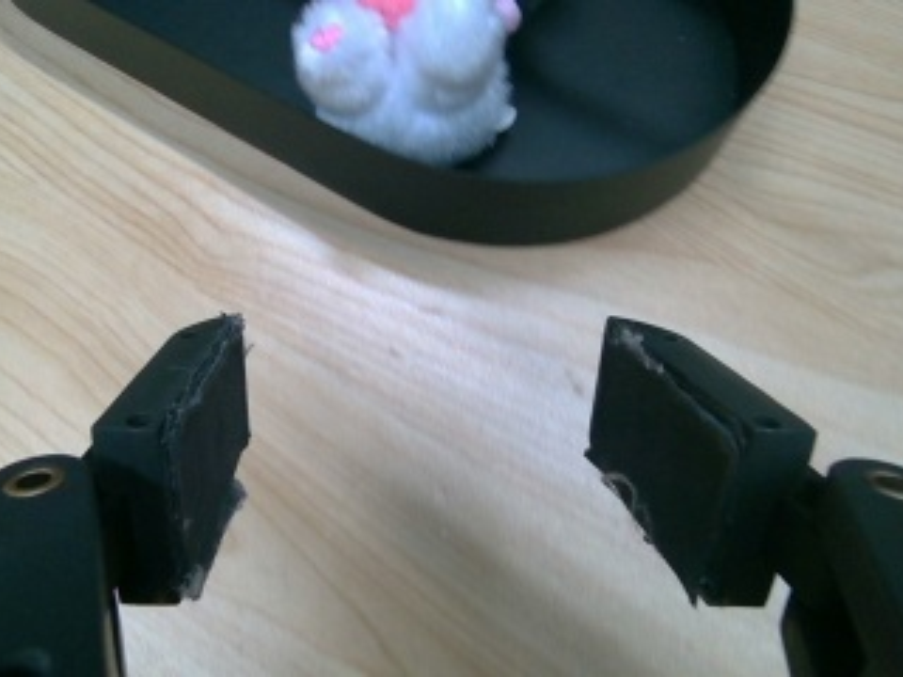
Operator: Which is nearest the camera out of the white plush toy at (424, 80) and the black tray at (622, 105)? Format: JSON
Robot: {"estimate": "white plush toy"}
